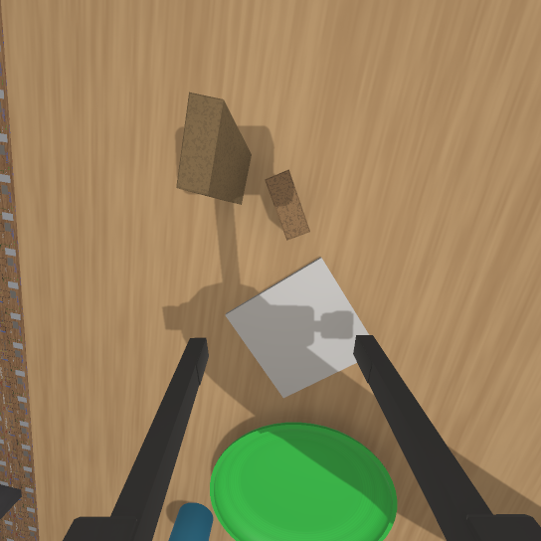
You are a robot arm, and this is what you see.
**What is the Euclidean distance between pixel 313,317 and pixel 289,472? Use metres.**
0.175 m

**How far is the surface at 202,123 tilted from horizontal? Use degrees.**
0 deg

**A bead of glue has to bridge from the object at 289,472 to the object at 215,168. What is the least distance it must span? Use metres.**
0.200 m

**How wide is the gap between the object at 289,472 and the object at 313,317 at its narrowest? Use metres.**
0.021 m

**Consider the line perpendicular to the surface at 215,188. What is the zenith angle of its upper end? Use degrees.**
90 deg

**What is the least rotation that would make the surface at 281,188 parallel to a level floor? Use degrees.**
0 deg

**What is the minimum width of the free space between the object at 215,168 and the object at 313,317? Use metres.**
0.071 m

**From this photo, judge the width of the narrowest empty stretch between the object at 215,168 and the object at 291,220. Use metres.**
0.021 m

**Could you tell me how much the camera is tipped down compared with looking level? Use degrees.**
76 deg

